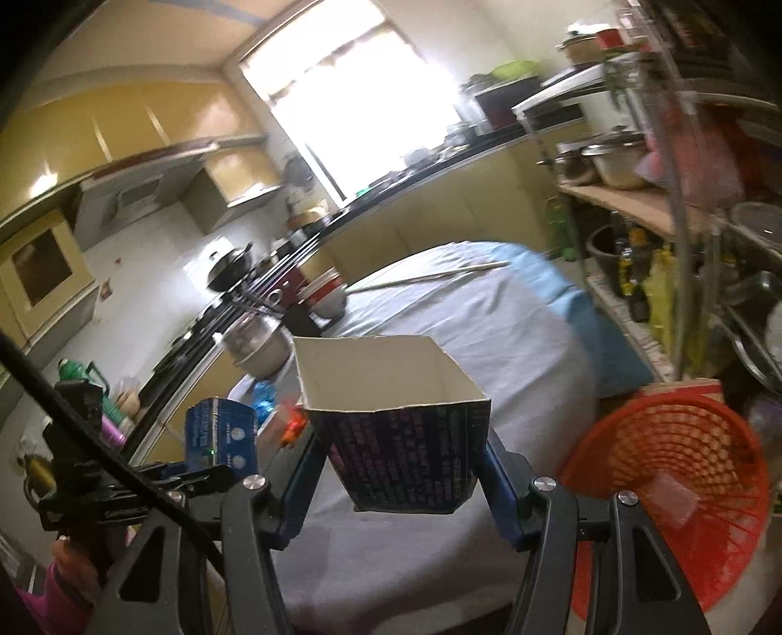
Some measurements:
The real width of the open-ended blue carton at column 406, row 455 is roughly 5 centimetres.
The depth at the open-ended blue carton at column 406, row 455 is 9 centimetres.
